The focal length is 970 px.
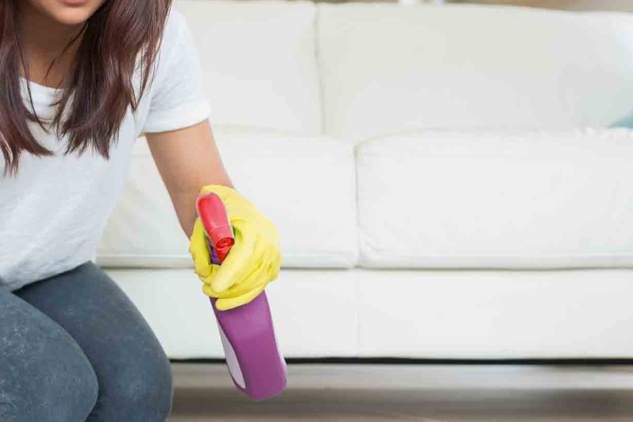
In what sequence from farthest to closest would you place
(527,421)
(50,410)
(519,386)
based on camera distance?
(519,386) > (527,421) > (50,410)

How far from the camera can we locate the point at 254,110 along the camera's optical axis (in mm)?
2204

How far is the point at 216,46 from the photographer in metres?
2.22

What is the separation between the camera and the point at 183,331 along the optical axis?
4.81 ft

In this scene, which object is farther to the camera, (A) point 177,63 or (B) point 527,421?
(B) point 527,421

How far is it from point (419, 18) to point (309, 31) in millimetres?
266

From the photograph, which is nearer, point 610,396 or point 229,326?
point 229,326

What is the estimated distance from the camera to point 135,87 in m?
1.09

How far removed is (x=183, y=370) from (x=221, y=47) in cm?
108

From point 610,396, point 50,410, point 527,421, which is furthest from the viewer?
point 610,396

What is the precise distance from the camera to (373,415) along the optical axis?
5.02 feet

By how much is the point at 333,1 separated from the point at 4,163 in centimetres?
537

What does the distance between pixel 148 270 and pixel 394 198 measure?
40 centimetres

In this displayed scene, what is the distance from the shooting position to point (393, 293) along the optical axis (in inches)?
60.3

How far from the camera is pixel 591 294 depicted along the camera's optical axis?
1.56 metres

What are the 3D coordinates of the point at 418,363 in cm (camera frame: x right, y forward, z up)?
(16, 157, -24)

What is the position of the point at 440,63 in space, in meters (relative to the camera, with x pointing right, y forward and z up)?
(0.29, 2.31, 0.34)

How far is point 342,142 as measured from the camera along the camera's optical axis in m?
1.59

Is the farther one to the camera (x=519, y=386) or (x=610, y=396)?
(x=519, y=386)

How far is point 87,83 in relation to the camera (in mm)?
1022

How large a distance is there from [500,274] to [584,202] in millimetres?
170

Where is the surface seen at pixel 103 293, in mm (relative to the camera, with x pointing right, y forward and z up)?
(-281, 1269, -110)

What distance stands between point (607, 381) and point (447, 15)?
1003 mm
